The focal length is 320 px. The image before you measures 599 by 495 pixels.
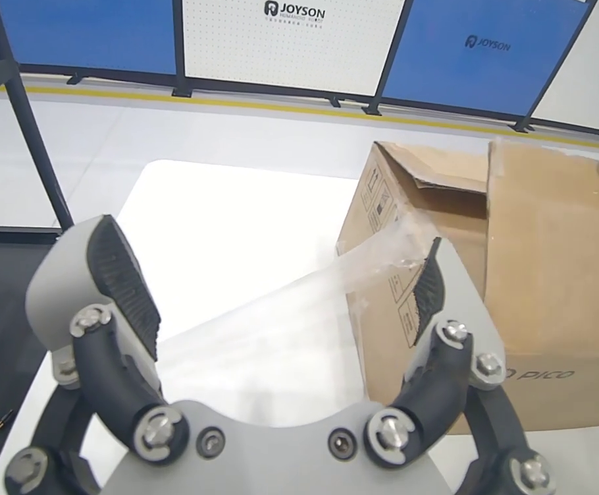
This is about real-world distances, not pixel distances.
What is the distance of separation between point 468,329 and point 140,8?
7.696 ft

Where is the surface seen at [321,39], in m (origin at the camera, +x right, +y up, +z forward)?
(0.152, 1.391, 1.995)

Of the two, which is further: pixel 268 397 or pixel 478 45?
pixel 478 45

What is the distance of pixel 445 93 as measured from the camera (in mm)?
2385

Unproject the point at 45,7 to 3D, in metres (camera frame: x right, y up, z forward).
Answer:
(-1.462, 1.376, 1.516)

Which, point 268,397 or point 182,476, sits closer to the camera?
point 182,476

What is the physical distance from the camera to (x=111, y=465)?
233mm

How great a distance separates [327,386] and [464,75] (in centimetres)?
271.9

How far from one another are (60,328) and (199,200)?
40.1 cm

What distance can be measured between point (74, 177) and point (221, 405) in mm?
1429

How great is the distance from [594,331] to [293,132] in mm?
1911

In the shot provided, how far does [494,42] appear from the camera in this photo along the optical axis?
214.8 cm

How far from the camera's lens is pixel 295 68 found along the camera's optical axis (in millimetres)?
2096

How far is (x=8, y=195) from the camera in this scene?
1120 mm

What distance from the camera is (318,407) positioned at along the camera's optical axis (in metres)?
0.299

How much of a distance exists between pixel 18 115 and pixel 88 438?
18.83 inches

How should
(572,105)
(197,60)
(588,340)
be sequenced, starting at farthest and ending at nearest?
(572,105) > (197,60) > (588,340)

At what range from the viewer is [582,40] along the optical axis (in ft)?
7.169

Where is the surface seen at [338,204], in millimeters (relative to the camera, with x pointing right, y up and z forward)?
(63, 70, 518)

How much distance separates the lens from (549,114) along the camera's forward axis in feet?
8.583

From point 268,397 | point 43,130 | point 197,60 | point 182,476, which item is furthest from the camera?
point 197,60

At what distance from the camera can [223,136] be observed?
5.742ft

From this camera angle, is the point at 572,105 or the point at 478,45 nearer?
the point at 478,45
